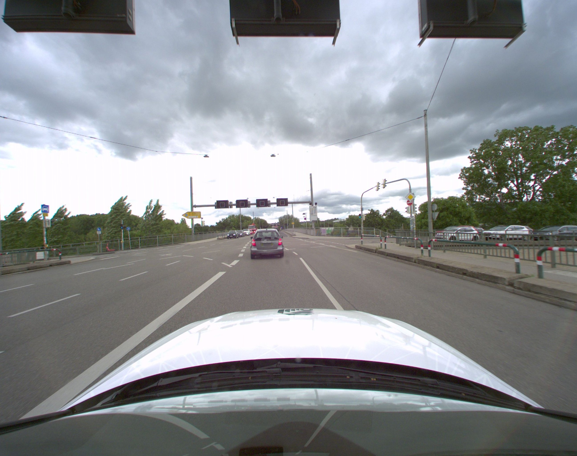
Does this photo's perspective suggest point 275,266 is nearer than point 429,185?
Yes

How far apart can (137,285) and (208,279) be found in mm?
1988

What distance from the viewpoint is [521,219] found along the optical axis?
37412 mm

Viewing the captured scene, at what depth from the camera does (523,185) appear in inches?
1468

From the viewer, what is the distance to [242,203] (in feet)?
113

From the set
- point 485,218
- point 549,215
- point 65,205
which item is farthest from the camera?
point 485,218

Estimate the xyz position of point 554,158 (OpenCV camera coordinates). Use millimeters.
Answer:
(38759, -9956, 31950)

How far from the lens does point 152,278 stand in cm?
733

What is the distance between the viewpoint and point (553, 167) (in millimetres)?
34859

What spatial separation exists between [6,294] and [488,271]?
1343 centimetres

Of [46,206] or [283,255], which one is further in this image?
[46,206]

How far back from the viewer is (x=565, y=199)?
32800 millimetres

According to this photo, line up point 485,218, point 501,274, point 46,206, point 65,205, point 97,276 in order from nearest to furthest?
1. point 501,274
2. point 97,276
3. point 46,206
4. point 65,205
5. point 485,218

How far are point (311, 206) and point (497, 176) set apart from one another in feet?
106

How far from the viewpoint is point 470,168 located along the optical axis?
1650 inches

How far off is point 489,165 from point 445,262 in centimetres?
4470

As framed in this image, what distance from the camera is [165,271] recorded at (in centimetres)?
859

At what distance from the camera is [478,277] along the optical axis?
18.7 feet

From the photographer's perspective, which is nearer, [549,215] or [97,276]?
[97,276]

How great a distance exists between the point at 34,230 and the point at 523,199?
8281cm

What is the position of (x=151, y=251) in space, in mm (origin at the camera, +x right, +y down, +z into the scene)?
(-13793, 2361, 21154)

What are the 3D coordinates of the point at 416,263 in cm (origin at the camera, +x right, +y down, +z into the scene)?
(475, 137, 825)

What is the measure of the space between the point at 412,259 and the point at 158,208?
3041 cm
